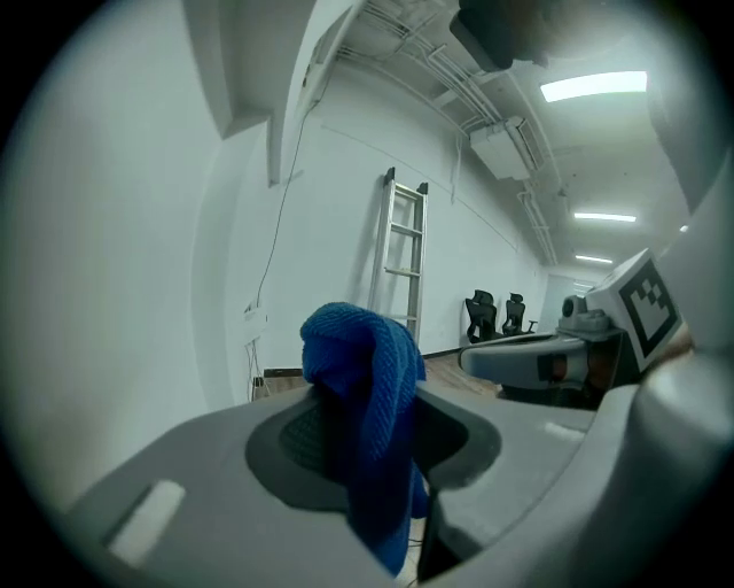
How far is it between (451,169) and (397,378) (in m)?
2.50

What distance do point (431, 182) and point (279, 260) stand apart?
1725 millimetres

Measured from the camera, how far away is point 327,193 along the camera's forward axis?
120.0cm

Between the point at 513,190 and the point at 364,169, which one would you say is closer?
the point at 364,169

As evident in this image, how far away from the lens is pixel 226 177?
1.231 feet

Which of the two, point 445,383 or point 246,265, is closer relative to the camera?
point 246,265

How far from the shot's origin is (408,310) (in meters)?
1.49

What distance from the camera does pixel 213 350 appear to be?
1.461 feet

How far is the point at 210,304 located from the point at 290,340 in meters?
0.94

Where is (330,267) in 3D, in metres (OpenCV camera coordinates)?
(-0.319, -0.222, 1.350)

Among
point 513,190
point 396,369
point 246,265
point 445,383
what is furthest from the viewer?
point 513,190

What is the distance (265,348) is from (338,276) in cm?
82.3

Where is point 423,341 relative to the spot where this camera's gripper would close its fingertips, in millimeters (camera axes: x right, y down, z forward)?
(658, 539, 1992)

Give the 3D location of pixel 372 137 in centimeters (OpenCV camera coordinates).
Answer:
(1.0, -141.0, 123.6)

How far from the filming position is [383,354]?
0.254 feet

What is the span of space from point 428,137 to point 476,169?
3.373ft

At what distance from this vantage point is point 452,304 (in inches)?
88.30

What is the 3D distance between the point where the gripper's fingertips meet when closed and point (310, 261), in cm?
127.7

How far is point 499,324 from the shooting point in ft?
10.75

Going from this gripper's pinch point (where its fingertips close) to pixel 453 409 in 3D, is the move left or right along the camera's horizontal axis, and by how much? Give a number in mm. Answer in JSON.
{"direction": "right", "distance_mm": 29}

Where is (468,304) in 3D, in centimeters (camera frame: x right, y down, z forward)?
(139.6, 14.5, 229.6)

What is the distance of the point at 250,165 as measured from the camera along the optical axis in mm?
420

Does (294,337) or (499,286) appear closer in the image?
(294,337)

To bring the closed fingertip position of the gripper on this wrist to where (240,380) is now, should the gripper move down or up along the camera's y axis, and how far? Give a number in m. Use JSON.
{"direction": "down", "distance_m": 0.362}

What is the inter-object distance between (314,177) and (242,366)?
52.37 inches

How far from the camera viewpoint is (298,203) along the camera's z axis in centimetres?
111.6

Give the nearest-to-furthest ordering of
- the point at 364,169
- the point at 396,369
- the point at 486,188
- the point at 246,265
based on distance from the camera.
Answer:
1. the point at 396,369
2. the point at 246,265
3. the point at 364,169
4. the point at 486,188
